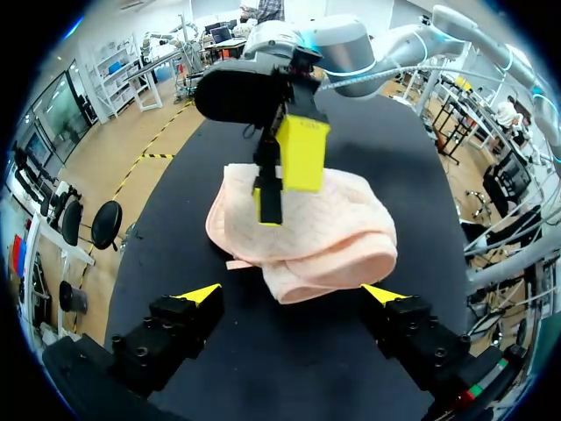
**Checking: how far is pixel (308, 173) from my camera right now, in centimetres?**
Depth: 9.0 centimetres.

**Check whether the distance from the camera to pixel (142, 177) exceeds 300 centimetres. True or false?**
false

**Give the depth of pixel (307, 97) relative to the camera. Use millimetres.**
Around 99 millimetres.

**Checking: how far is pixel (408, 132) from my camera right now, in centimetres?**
Somewhere near 43.5 centimetres.

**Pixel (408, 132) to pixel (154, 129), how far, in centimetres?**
Just about 227.3 centimetres.

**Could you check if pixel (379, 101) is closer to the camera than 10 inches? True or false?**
false

